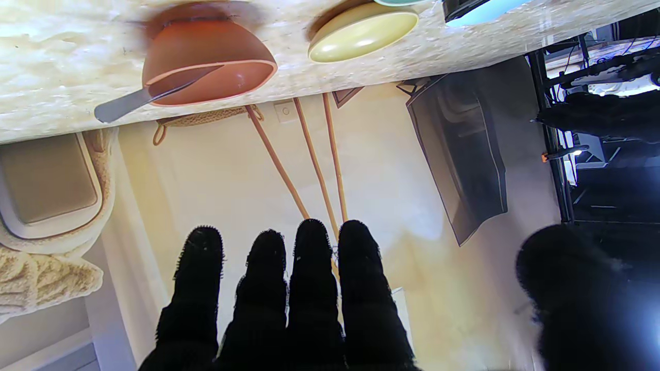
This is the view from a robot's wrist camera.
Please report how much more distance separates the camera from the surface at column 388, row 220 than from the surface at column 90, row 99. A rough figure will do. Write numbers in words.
thirty-six centimetres
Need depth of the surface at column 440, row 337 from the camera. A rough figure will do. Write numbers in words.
sixty-three centimetres
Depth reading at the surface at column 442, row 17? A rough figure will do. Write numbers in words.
thirty-one centimetres
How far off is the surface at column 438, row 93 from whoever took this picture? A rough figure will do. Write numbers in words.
eighty-one centimetres
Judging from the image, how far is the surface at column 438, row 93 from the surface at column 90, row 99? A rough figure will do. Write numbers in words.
eighty centimetres
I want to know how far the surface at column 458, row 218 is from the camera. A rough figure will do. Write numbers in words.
seventy-four centimetres
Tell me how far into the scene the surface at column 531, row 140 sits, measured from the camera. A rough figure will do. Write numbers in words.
eighty-five centimetres
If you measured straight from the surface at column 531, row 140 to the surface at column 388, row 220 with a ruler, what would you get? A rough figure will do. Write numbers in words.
fifty-eight centimetres
